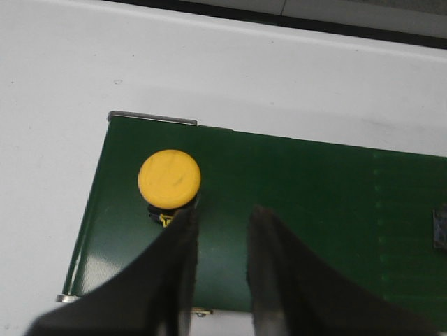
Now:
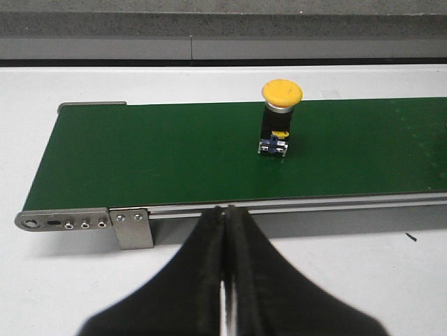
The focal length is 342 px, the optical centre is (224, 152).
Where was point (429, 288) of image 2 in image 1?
out of view
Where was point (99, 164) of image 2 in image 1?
[159, 226]
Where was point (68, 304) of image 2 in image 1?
out of view
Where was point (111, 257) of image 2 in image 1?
hidden
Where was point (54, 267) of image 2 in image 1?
hidden
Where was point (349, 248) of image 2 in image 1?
out of view
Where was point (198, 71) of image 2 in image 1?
[286, 36]
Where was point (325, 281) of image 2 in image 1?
out of view
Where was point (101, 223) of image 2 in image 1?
hidden
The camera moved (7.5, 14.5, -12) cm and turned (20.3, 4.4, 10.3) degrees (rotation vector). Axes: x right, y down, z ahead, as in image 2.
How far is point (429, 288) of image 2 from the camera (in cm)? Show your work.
Match in image 1: out of view, so can't triangulate
Depth: about 34.0 cm
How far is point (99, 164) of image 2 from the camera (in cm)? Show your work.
Match in image 1: (159, 226)
Lens distortion: small
Corrected for the turn = (159, 226) rotated by (-20.3, -4.4, -10.3) degrees = (147, 388)
Shift in y = 388 - 164 = 224 px
Pixels from centre = 388 - 152 = 236 px
Depth = (focal length * move down - pixels from centre * move ahead) / shift = (342 * 14.5 - 236 * (-12)) / 224 = (4959 - (-2832)) / 224 = 7791 / 224 = 34.8 cm
